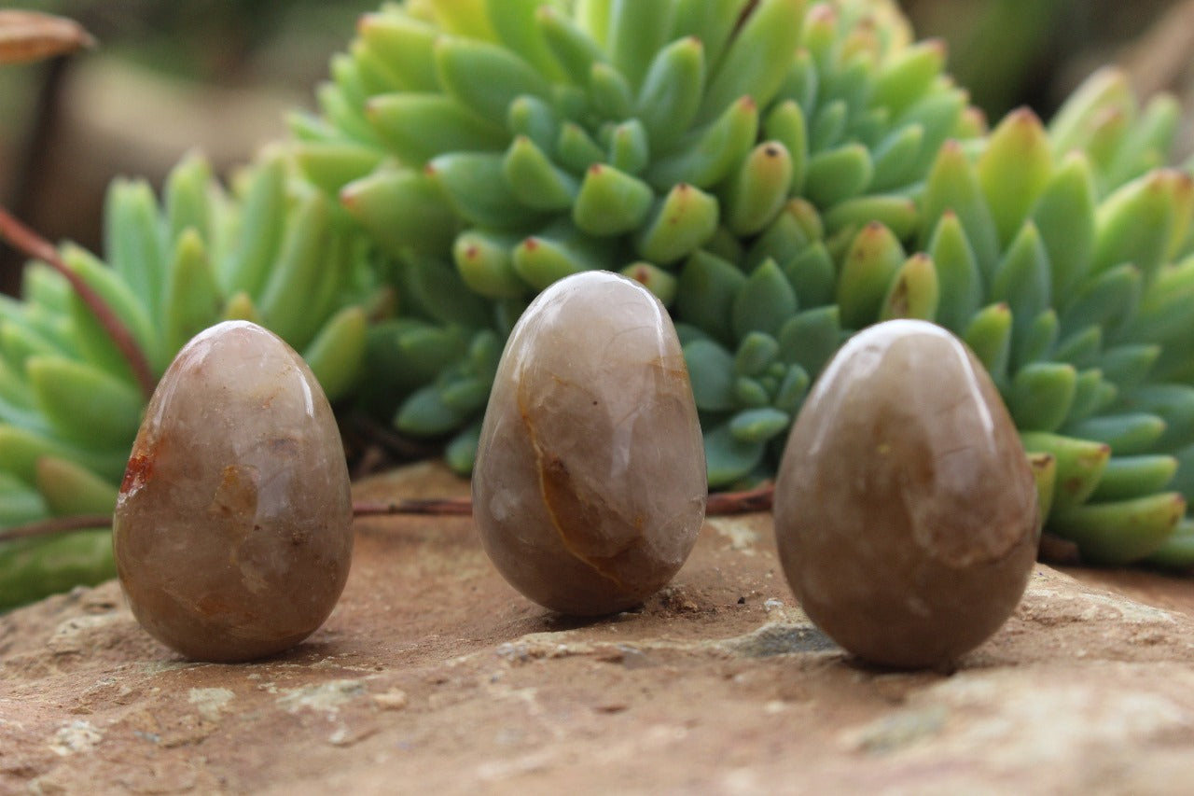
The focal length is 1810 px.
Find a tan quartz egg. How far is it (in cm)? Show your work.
Position in the image: (907, 500)
Edges: (896, 320), (913, 664)
Span in the image = sqrt((913 - 896)^2 + (664 - 320)^2) = 344 px
True span ≈ 4.5 cm
Distance = focal length * true span / span in the image = 1810 * 4.5 / 344 = 23.7 cm
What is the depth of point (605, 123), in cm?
34.9
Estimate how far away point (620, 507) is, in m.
0.258
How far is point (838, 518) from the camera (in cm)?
23.7
